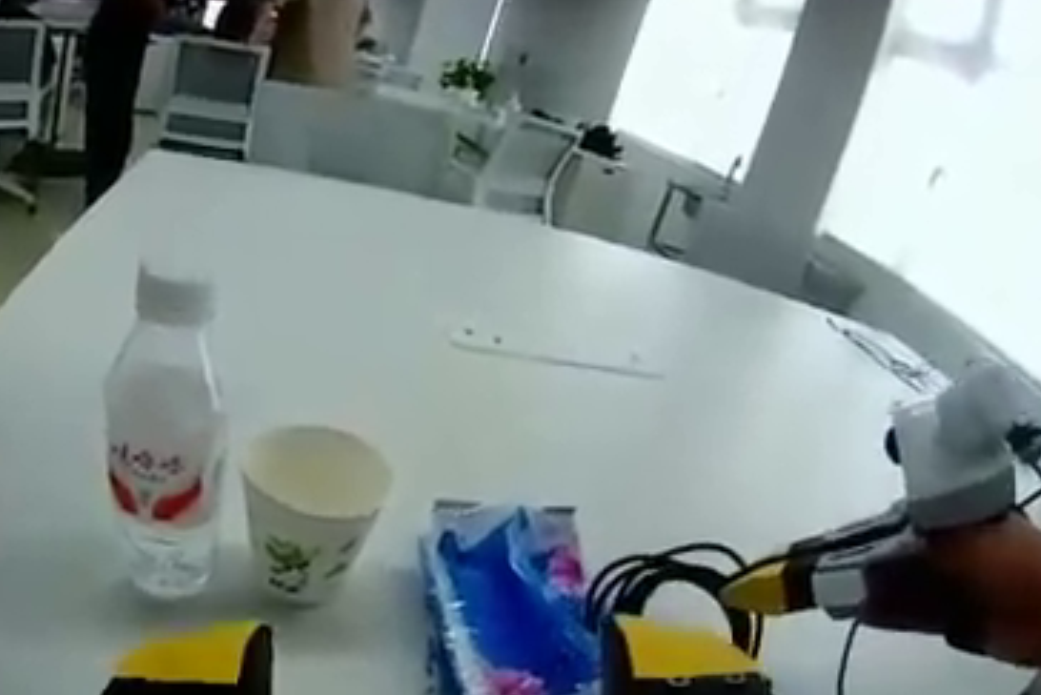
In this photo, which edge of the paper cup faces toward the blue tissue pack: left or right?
right
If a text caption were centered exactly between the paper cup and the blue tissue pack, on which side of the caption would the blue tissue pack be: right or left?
right
